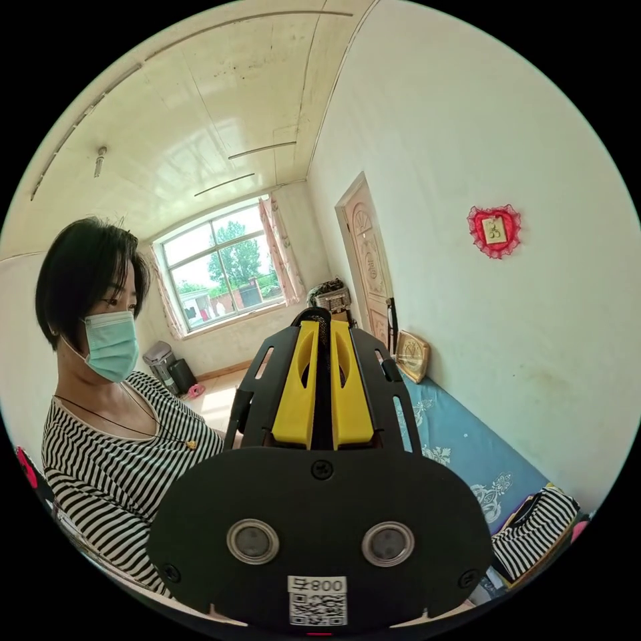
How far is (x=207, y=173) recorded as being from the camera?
175.1 centimetres

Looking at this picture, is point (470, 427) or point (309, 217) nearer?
point (470, 427)

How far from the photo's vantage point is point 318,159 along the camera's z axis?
2.070 meters

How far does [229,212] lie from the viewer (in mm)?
2951

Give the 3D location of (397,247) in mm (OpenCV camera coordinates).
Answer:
(623, -630, 1319)

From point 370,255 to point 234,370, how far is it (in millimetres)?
3394

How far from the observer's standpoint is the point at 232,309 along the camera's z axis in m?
3.489

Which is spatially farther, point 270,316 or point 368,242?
point 270,316

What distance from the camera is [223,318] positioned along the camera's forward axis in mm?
3505

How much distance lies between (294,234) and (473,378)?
3301mm

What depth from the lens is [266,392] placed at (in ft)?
0.242

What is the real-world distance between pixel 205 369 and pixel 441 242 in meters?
4.358

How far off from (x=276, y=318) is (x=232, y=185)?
2518 millimetres

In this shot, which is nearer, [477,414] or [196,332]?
[477,414]

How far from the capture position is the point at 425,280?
113.7cm

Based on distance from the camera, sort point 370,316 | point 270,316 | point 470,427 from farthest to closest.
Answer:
point 270,316 > point 370,316 > point 470,427

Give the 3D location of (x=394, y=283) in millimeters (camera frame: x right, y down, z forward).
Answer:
(672, -391, 1551)

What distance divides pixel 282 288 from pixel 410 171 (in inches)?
109.94

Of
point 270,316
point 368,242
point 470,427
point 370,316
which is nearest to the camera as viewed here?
point 470,427

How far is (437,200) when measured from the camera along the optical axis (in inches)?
30.44

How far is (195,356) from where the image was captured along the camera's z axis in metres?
3.444

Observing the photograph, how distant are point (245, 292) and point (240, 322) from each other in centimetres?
60.2

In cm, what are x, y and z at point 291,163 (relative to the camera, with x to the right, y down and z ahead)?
(-41.5, -253.7, 223.9)
